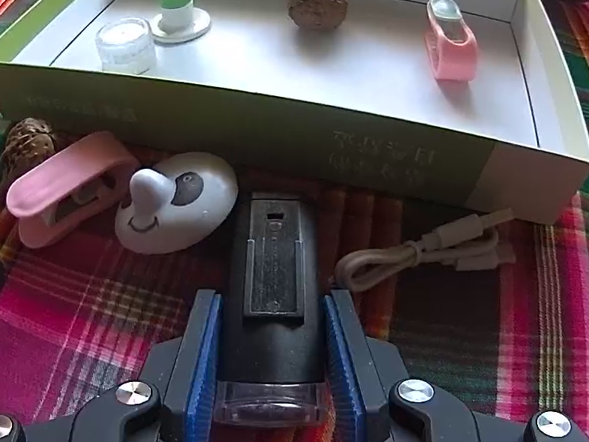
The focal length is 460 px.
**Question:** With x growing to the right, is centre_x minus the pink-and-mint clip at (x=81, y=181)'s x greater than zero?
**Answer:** yes

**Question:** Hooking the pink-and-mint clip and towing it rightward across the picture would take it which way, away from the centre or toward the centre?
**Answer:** toward the centre

